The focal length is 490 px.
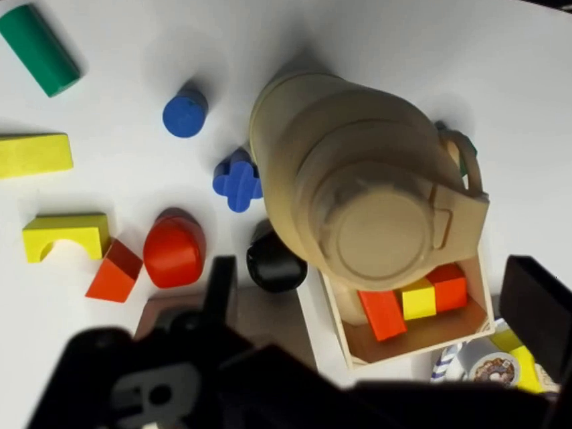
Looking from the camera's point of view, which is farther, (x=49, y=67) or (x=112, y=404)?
(x=49, y=67)

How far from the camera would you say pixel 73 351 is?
10.3cm

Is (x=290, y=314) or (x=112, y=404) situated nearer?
(x=112, y=404)

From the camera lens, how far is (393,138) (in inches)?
7.64

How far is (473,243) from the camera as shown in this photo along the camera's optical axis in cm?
20.1

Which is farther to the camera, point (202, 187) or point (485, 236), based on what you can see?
point (485, 236)

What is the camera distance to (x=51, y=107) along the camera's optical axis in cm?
40.1

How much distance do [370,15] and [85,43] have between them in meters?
0.23

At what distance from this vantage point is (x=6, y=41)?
383 mm

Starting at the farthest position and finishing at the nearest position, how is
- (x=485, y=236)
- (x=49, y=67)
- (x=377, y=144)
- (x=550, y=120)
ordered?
(x=485, y=236), (x=550, y=120), (x=49, y=67), (x=377, y=144)

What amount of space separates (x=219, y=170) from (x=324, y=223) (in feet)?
0.82

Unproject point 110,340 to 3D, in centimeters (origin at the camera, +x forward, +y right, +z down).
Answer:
(10.5, -3.8, 2.7)

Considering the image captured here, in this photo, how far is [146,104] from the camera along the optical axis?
407 millimetres

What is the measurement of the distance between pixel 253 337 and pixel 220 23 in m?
0.26

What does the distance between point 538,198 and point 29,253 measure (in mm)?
459

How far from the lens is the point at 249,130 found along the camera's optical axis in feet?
1.37

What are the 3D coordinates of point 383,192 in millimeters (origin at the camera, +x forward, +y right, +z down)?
(167, 33, -7)

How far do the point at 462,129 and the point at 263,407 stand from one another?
0.40 meters

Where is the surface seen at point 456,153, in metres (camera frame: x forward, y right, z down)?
(0.399, 0.137, -0.049)

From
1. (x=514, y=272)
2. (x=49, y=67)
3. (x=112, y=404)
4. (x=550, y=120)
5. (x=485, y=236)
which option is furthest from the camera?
(x=485, y=236)

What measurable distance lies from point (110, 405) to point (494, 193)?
1.431 ft

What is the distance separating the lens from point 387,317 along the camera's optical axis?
0.44 meters

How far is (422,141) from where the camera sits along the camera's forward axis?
19.9 centimetres
